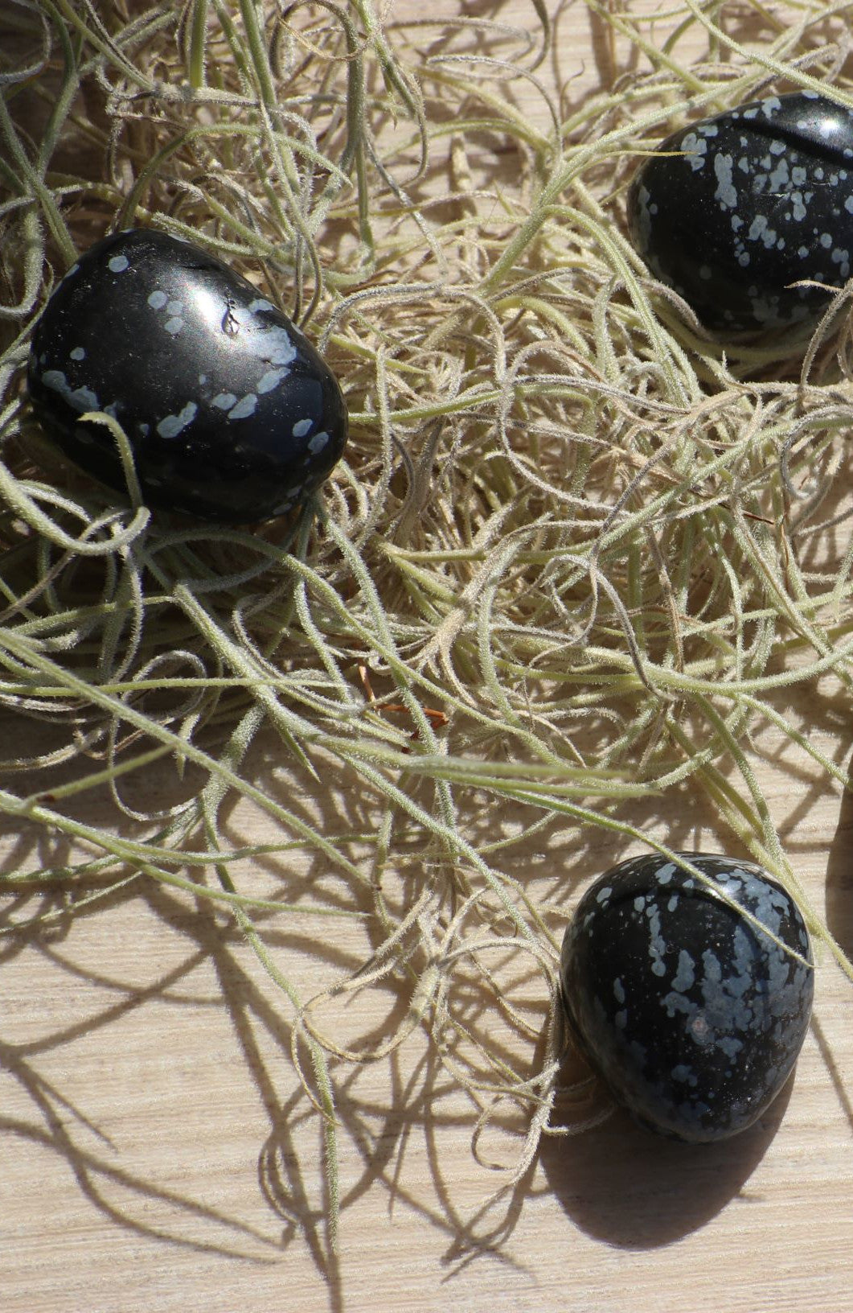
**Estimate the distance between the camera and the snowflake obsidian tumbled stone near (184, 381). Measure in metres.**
0.138 m

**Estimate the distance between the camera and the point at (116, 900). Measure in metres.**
0.153 m

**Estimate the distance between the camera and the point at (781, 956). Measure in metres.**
0.144 m

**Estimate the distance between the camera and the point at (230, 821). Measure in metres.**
0.156 m

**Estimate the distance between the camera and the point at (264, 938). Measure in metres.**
0.153 m

